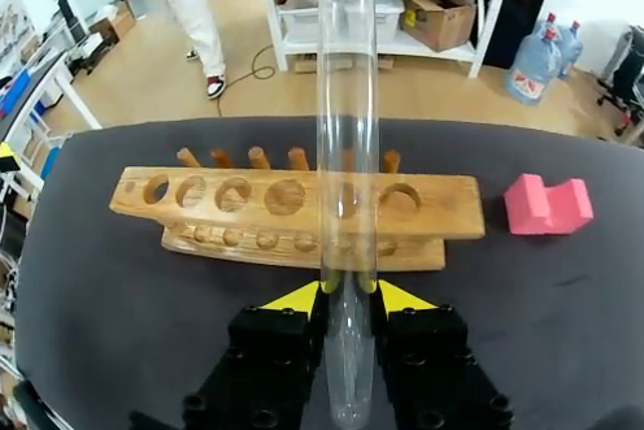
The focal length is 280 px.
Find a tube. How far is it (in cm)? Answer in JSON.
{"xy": [346, 64], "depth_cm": 9.0}
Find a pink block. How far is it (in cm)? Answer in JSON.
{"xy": [539, 209], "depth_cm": 18.9}
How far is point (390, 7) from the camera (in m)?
1.156
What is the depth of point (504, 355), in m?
0.165
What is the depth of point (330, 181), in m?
0.097
